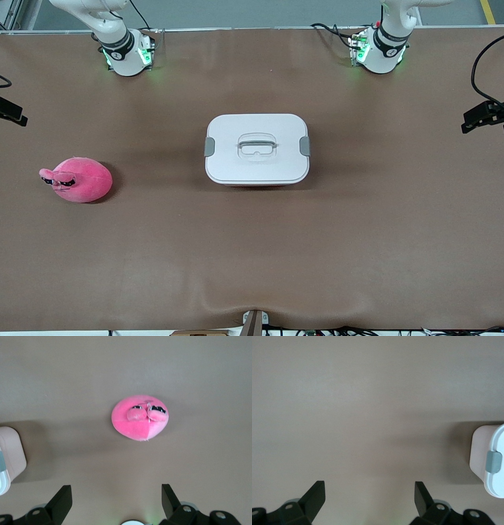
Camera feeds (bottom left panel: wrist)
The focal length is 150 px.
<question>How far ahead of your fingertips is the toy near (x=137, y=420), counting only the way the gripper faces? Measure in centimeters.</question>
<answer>Approx. 25.8 cm.</answer>
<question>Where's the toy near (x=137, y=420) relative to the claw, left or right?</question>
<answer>Right.</answer>
